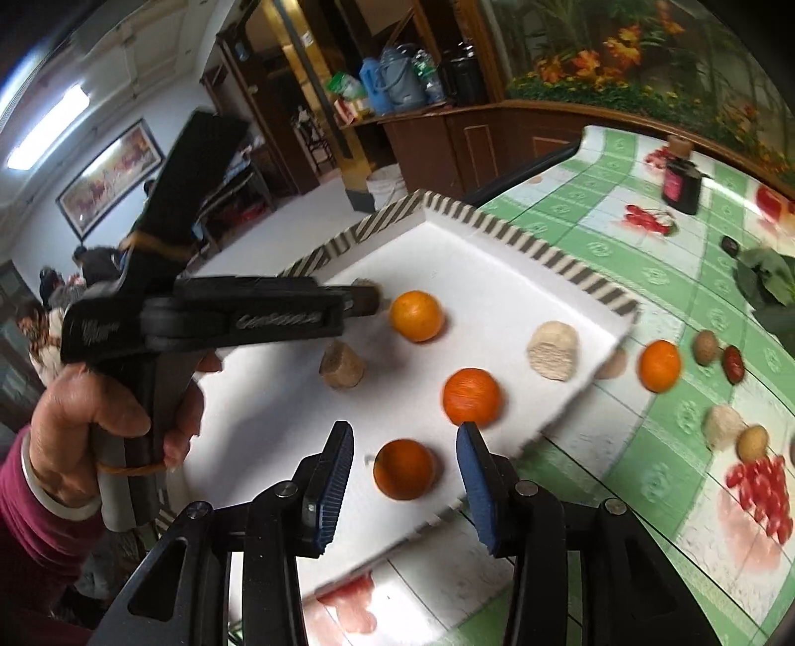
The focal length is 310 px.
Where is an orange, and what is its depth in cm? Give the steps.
Pixel: (415, 312)
Edge pixels: (405, 293), (428, 339)
Span in the image = √((428 − 405)² + (339 − 293)²) = 51 px
Physical span ≈ 3.3 cm
Depth = focal length × physical span / span in the image = 310 × 3.3 / 51 = 20.1 cm
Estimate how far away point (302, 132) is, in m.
3.246
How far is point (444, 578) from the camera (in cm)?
12.0
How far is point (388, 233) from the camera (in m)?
0.281
